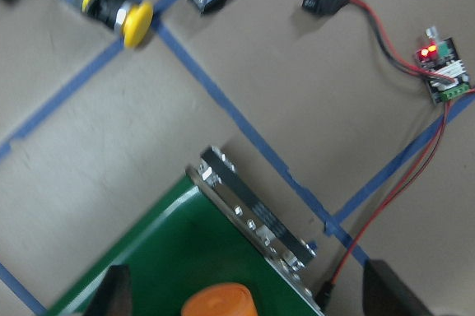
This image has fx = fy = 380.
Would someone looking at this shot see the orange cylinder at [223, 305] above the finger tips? no
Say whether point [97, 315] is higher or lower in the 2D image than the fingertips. lower
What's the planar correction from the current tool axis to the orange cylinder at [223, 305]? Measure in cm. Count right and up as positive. -0.7, -5.6
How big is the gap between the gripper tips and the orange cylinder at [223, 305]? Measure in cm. 8.8
